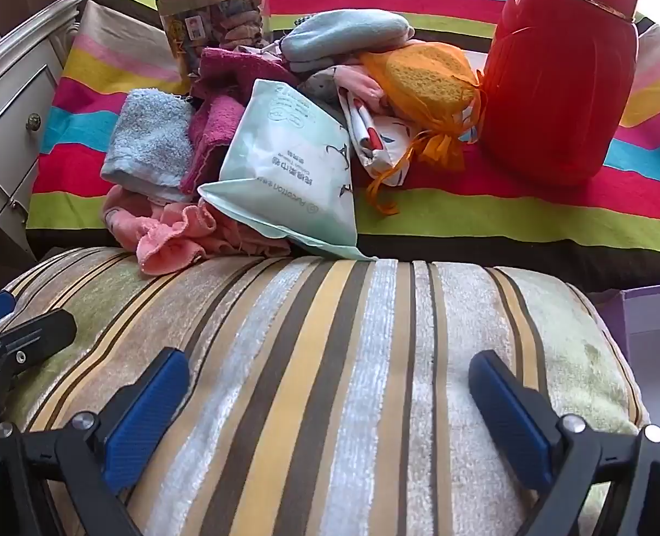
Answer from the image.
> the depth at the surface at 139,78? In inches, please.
15.0 in
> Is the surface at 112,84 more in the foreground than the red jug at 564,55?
Nope
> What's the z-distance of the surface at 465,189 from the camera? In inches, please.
10.1 in
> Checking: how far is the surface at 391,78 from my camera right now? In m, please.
0.245 m
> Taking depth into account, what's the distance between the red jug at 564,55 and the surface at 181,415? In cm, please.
29.7 cm
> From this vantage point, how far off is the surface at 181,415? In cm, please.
9.9 cm
